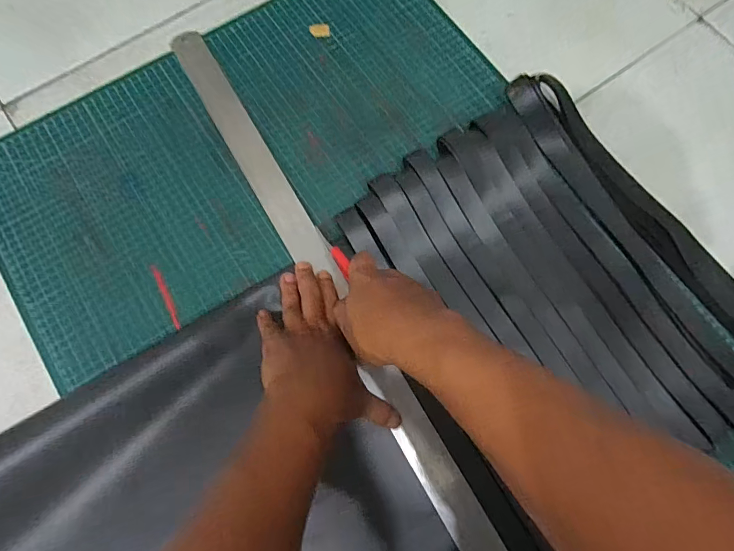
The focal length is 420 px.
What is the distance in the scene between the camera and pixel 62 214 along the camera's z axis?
0.465 m

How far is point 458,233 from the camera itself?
1.485 feet

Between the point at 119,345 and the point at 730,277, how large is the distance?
2.159ft

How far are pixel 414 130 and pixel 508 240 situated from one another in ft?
0.564

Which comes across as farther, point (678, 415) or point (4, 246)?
point (4, 246)

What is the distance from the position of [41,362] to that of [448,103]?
0.526 metres

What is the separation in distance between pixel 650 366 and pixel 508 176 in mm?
244

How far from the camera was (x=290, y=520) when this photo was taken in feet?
0.763

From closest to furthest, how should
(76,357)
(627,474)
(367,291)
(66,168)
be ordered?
1. (627,474)
2. (367,291)
3. (76,357)
4. (66,168)

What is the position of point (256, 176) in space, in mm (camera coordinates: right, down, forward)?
(-123, -110, 463)

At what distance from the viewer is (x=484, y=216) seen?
456 mm

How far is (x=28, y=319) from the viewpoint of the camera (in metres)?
0.432

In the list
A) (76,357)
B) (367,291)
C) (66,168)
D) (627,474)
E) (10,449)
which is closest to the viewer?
(627,474)

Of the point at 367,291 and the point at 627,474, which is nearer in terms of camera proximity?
the point at 627,474

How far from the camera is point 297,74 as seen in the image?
20.12 inches

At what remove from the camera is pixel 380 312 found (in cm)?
30.2

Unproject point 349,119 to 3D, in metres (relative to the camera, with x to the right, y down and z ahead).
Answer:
(-0.021, -0.187, 0.498)

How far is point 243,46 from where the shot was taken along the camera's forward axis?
1.677 feet

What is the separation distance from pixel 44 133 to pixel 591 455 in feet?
2.019

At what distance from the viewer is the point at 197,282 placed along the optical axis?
0.450m

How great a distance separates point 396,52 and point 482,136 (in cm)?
16.5

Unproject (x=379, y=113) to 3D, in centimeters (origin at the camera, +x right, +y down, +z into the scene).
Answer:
(1.5, -19.5, 50.0)
